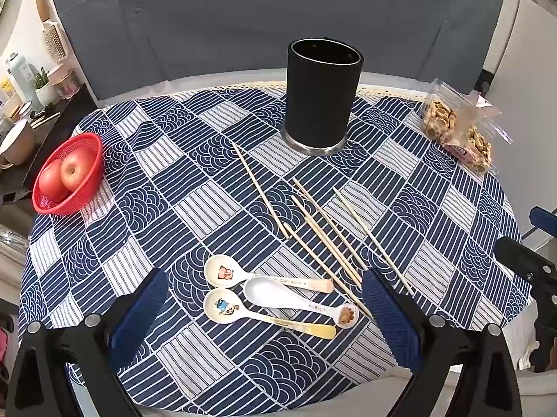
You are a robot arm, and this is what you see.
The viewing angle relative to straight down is 30°.
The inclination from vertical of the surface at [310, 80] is 0°.
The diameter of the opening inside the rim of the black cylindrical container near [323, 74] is 3.8 inches.
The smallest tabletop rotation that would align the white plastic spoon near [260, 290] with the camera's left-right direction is 17°.
